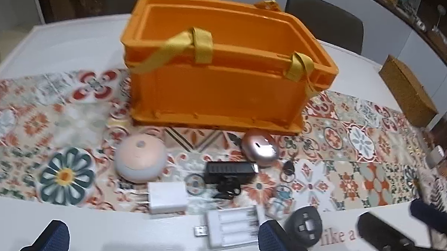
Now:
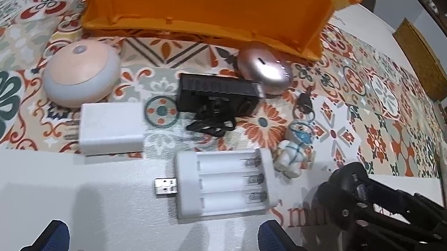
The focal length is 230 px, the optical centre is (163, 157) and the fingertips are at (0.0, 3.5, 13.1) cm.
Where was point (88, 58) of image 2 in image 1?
[148, 151]
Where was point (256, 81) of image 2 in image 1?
[254, 160]
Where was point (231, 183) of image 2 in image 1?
[239, 227]
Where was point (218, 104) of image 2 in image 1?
[230, 180]
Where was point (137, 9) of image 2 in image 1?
[174, 108]
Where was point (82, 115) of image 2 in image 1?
[149, 190]
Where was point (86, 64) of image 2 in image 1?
[148, 156]
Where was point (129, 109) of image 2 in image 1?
[178, 187]
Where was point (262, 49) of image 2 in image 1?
[258, 135]
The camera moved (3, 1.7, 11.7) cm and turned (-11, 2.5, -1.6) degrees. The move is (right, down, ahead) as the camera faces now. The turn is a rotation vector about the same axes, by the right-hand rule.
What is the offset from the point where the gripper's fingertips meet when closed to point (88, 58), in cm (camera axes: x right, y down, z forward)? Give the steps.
In image 1: (148, 151)
Lens distortion: too large to triangulate
Depth: about 16.9 cm
Right of the camera: about -6.2 cm
Down from the camera: about -8.1 cm
From the fingertips = (right, down, depth) - fingertips = (-6.2, -8.1, 16.9) - (0.0, 3.5, 13.1) = (-6.2, -11.6, 3.8) cm
Would closing now pinch that exact spot? no
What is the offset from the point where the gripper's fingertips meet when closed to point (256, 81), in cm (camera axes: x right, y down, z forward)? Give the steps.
In image 1: (254, 160)
Lens distortion: too large to triangulate
Depth: about 19.2 cm
Right of the camera: about 8.6 cm
Down from the camera: about -7.0 cm
From the fingertips = (right, down, depth) - fingertips = (8.6, -7.0, 19.2) - (0.0, 3.5, 13.1) = (8.6, -10.5, 6.1) cm
Would closing now pinch that exact spot? no
